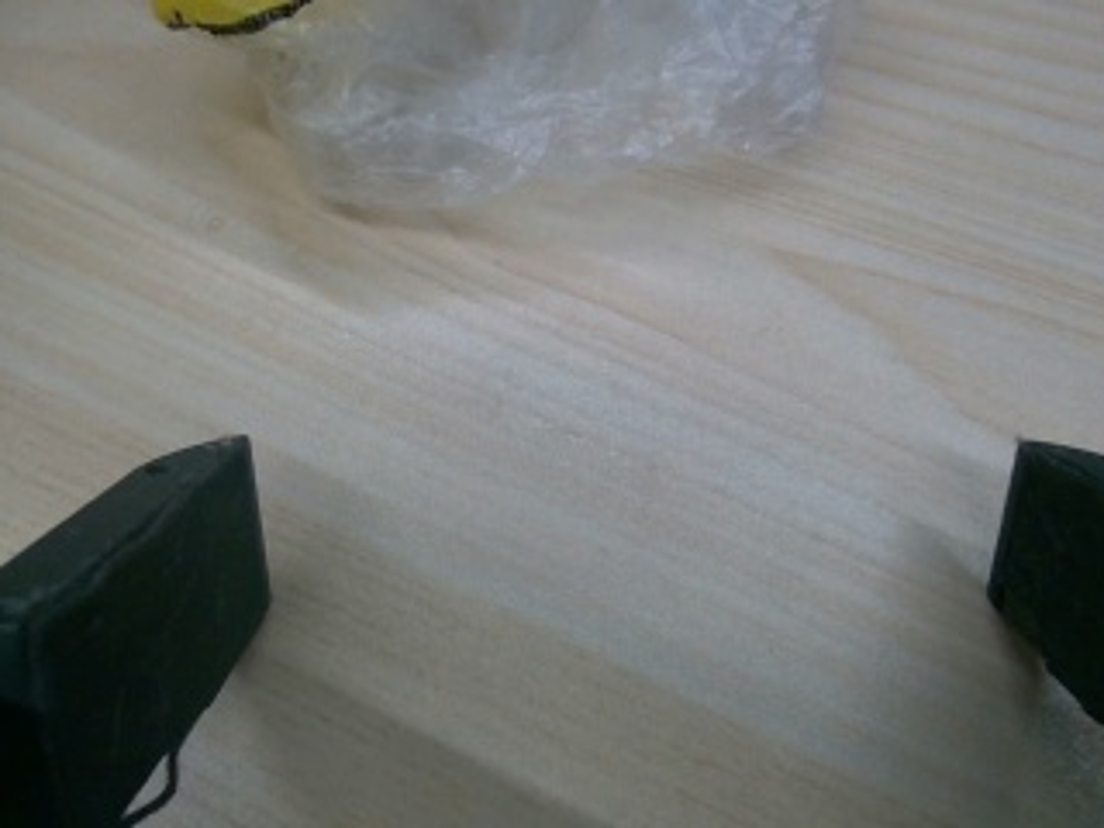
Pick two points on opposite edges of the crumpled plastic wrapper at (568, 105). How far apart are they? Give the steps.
Actual span ≈ 9.2 cm
Edges: (267, 105), (819, 105)
Apparent span = 819 - 267 = 552 px
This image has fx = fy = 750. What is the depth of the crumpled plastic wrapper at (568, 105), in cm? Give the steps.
Depth = focal length · actual span / apparent span = 750 · 9.2 / 552 = 12.5 cm
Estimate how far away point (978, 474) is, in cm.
10.4
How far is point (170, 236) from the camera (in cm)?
12.3
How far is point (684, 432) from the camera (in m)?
0.107
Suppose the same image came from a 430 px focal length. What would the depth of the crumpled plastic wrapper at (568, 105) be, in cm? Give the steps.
Depth = focal length · actual span / apparent span = 430 · 9.2 / 552 = 7.2 cm
